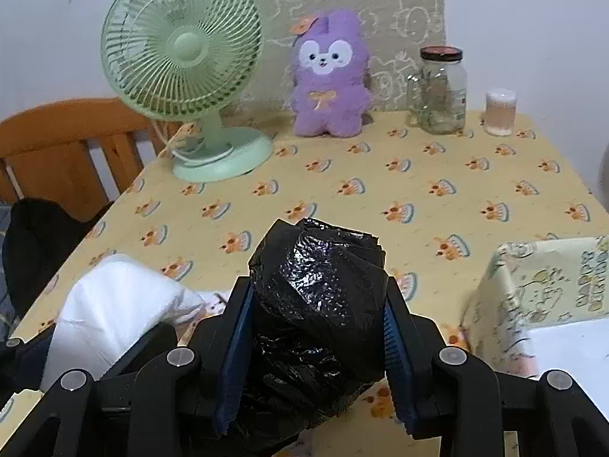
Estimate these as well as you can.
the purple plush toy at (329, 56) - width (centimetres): 12.0
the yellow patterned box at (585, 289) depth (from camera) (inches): 8.3
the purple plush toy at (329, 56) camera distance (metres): 0.571
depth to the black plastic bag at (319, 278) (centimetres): 9.7
